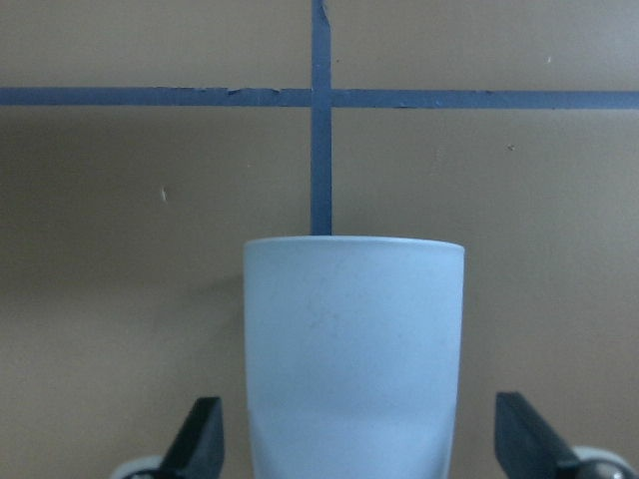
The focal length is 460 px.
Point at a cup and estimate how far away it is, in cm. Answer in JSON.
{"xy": [353, 316], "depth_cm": 12.8}
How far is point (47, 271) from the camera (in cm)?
20.4
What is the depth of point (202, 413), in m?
0.14
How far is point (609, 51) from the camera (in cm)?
23.5
